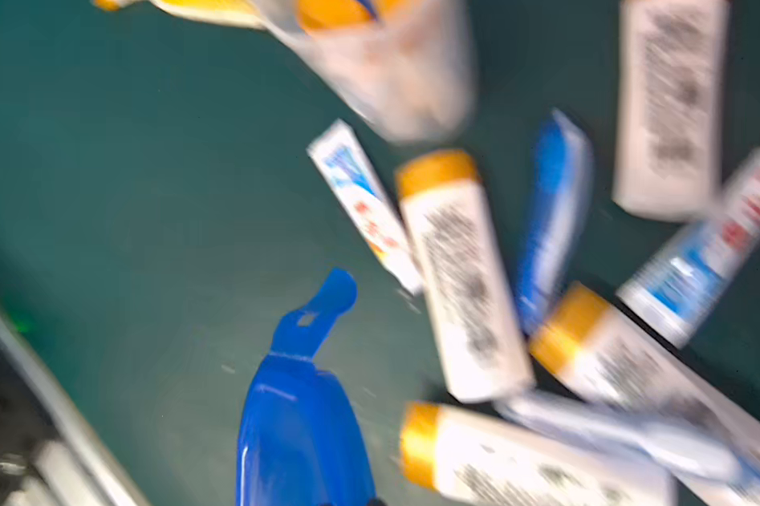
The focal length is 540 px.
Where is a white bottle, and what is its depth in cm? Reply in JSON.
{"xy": [446, 216], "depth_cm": 28.6}
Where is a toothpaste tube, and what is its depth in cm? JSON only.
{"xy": [339, 159], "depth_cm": 33.1}
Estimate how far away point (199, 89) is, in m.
0.382
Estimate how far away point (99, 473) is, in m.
0.360
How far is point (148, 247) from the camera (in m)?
0.377
